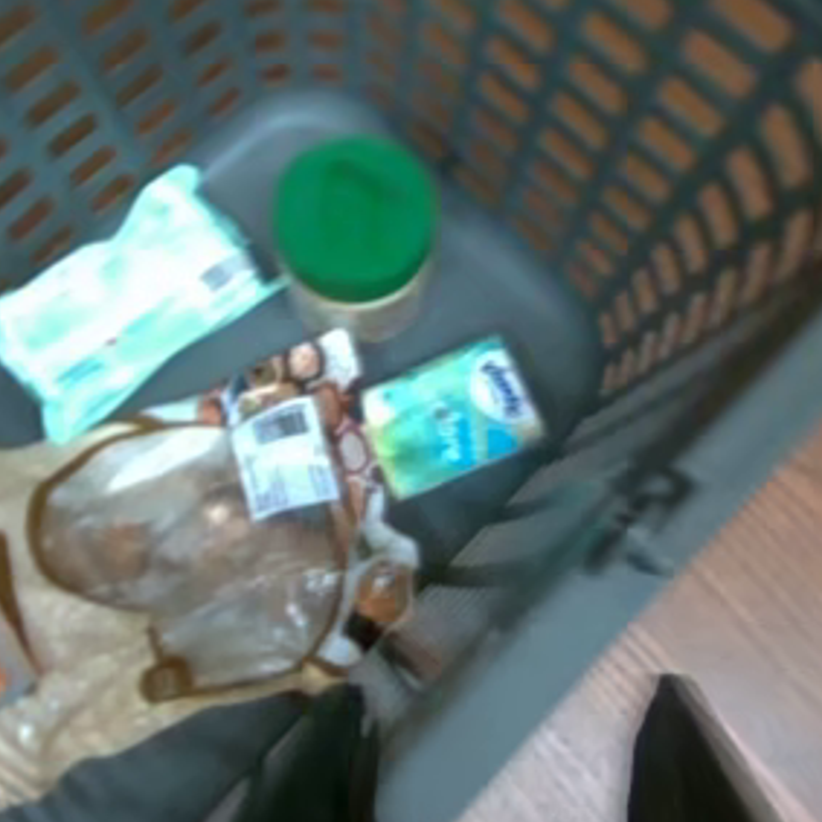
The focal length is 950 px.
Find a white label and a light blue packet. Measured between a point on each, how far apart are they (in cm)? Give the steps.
White label: at (283, 454), depth ≈ 41.2 cm
Light blue packet: at (161, 283), depth ≈ 42.9 cm
Difference in the image plane ≈ 9.7 cm
Depth difference = 42.9 − 41.2 = 1.7 cm
Distance = √(difference in the image plane² + depth difference²) = √(9.7² + 1.7²) = 9.8 cm
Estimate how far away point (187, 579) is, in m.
0.40
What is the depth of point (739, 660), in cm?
45.6
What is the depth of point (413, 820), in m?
0.17
